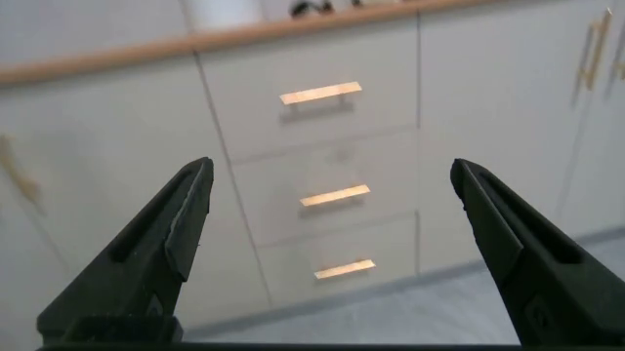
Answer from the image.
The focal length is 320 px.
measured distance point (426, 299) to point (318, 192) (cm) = 48.8
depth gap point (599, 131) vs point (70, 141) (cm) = 17.8
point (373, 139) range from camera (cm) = 66.0
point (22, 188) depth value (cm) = 58.7
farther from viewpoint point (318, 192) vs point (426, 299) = point (426, 299)
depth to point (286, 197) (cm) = 68.5
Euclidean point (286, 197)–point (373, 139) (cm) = 22.0
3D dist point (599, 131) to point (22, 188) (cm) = 123.4
